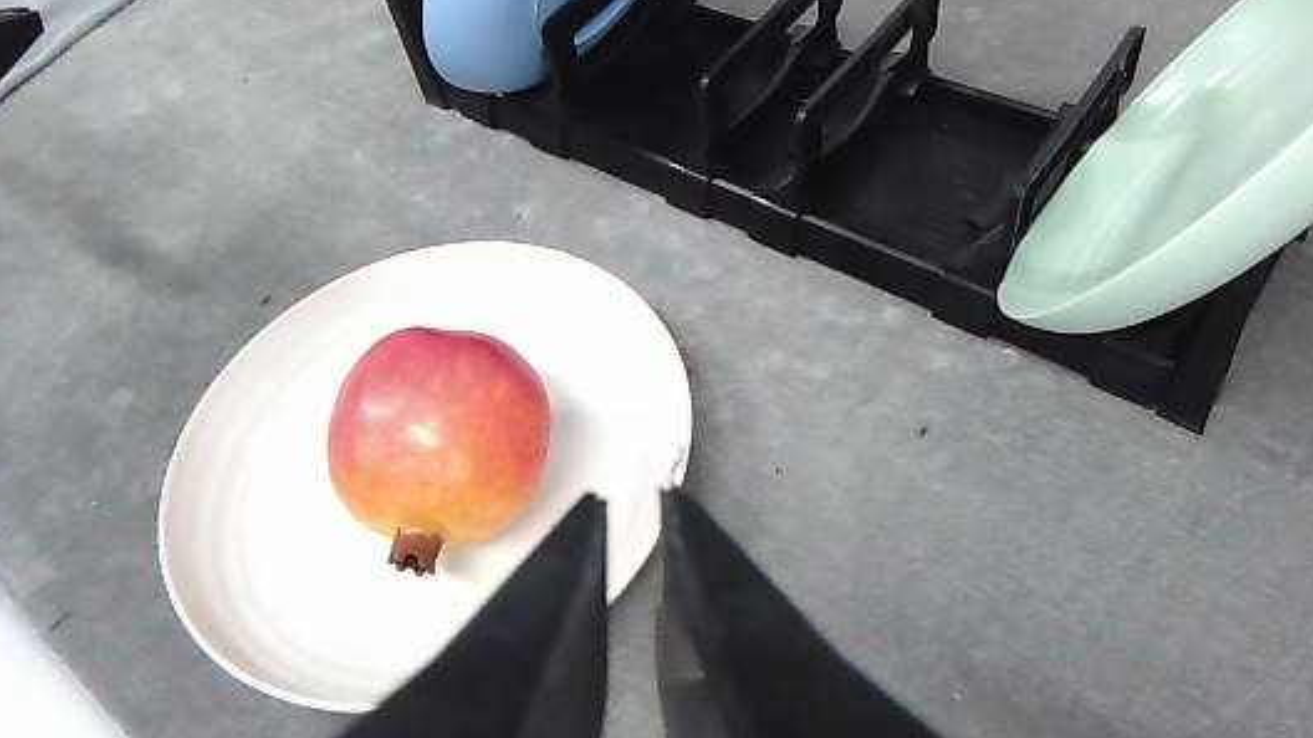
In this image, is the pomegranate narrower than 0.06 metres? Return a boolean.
false
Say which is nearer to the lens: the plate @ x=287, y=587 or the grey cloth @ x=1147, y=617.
the grey cloth
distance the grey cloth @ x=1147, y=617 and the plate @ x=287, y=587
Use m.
about 0.294 metres
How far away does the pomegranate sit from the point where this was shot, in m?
about 0.373 metres
